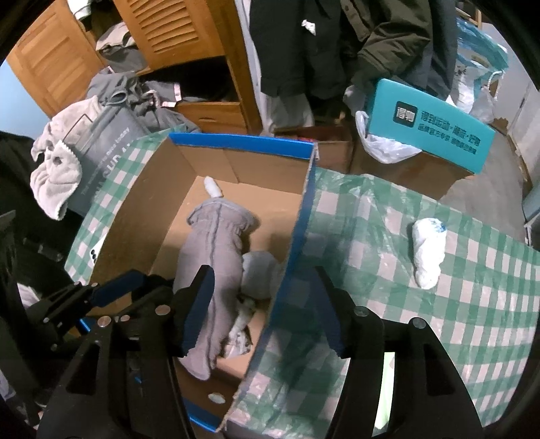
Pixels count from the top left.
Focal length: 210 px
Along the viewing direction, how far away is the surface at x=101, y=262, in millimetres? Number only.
211

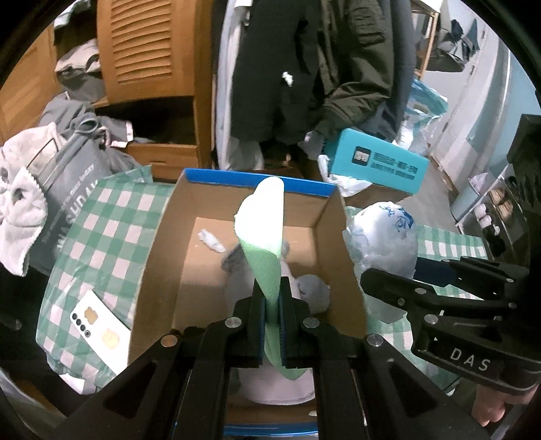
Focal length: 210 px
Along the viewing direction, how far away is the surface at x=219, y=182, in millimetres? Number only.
287

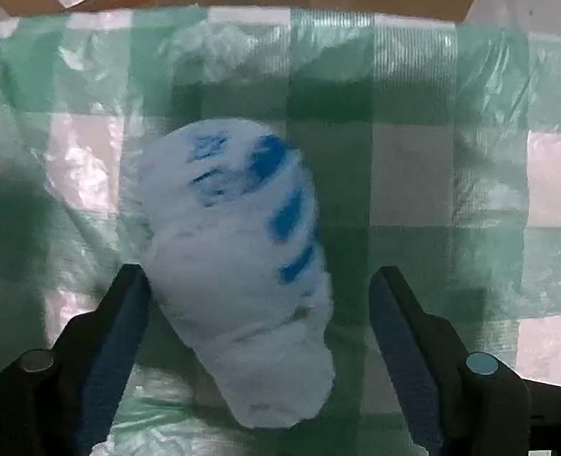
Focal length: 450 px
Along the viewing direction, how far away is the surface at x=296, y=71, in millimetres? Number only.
145

